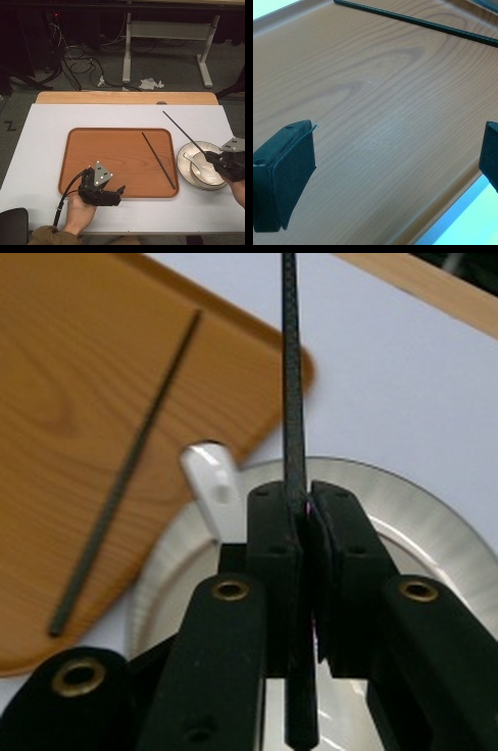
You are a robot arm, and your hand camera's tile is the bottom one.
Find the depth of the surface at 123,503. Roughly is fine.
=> Approx. 24 cm
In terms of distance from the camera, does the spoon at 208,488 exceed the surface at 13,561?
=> No
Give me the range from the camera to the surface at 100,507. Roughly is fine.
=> Approx. 24 cm
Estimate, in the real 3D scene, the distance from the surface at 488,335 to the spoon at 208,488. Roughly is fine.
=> Approx. 36 cm
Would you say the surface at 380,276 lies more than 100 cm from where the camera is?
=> No
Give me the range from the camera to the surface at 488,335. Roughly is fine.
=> Approx. 39 cm
